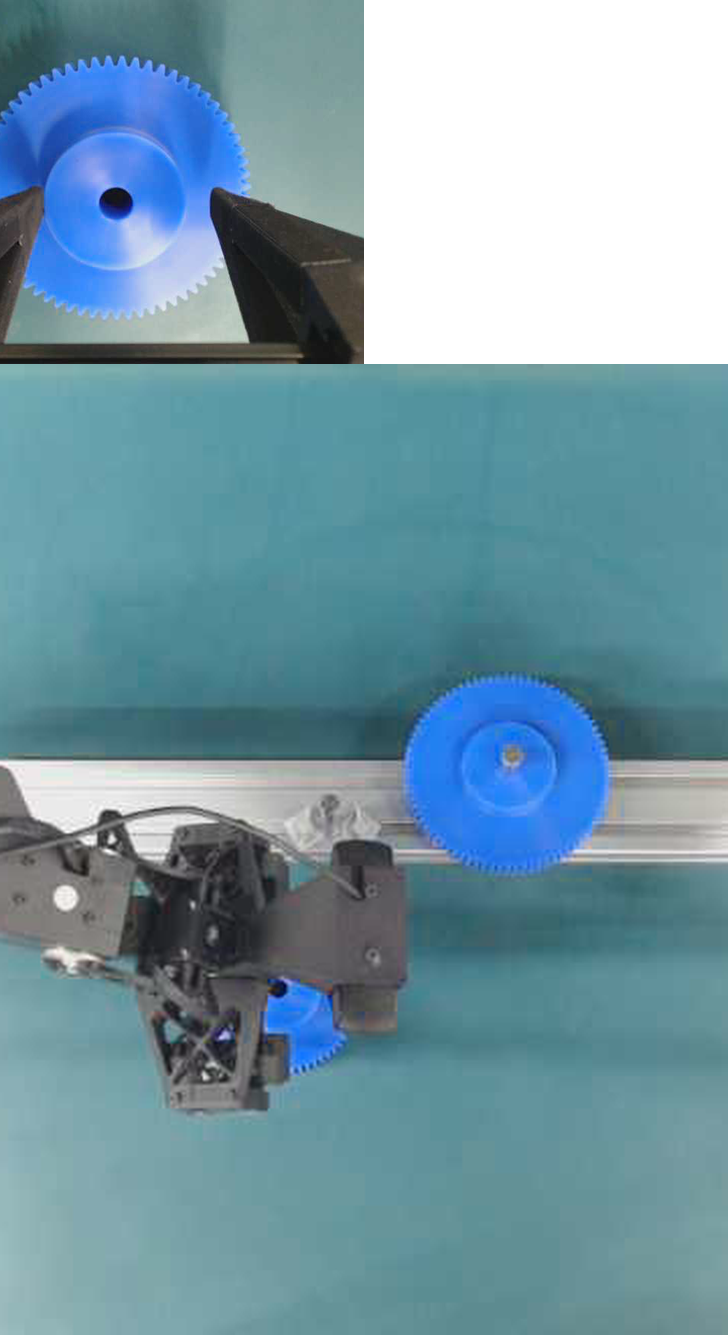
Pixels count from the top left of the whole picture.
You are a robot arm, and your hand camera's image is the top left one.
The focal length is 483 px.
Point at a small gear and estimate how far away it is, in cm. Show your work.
Location: (116, 200)
Edge pixels: (54, 69), (178, 295)
Span in pixels = √((178 − 54)² + (295 − 69)²) = 258 px
True span ≈ 9.8 cm
Depth = focal length × true span ÷ span in pixels = 483 × 9.8 ÷ 258 = 18.3 cm
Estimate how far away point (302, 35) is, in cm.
18.7
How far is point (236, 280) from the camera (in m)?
0.142
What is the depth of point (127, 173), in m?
0.172
